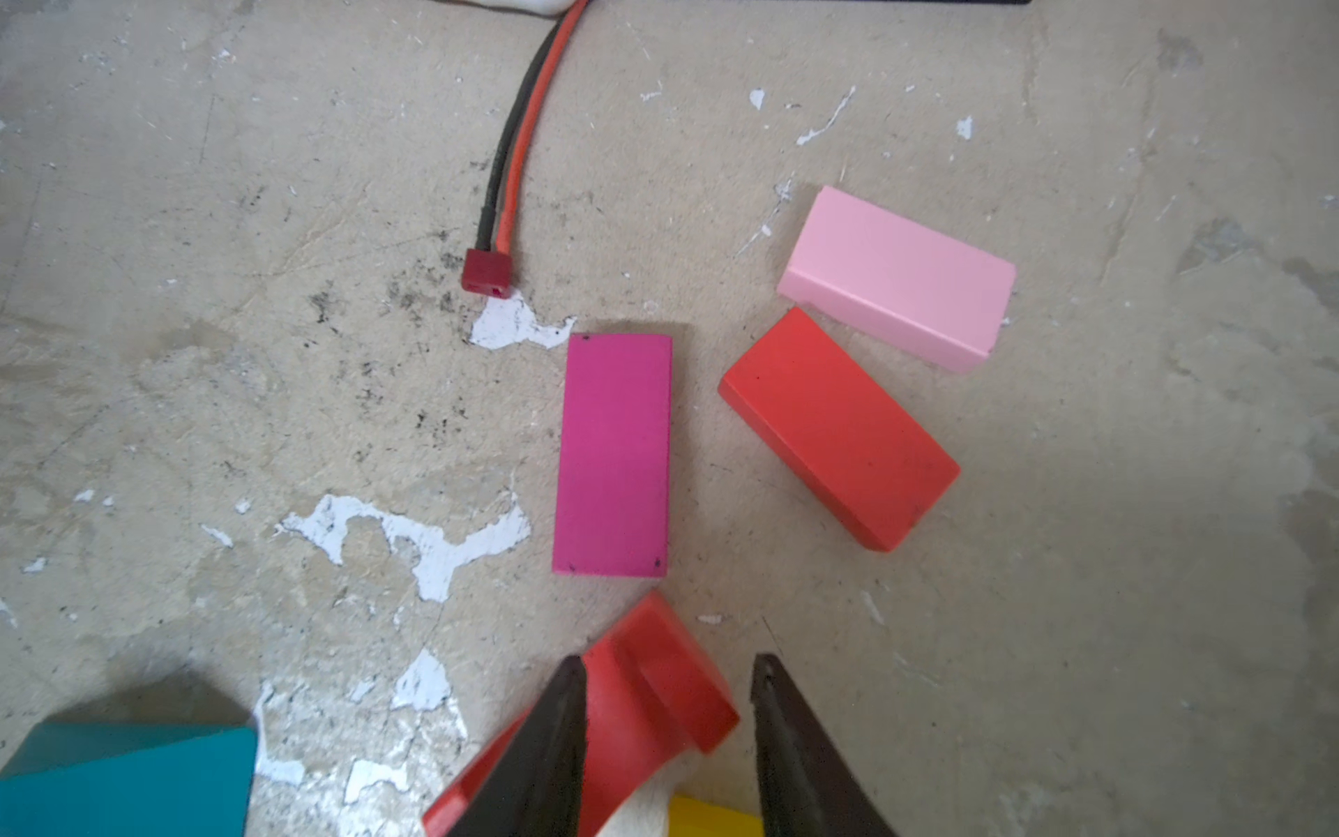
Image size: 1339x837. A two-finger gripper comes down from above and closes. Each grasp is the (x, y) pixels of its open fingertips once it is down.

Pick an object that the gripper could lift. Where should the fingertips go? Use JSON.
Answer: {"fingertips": [[734, 308], [945, 550]]}

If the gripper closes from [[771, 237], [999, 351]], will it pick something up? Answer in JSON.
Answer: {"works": true}

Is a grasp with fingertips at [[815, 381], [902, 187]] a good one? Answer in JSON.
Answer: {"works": false, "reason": "blocked"}

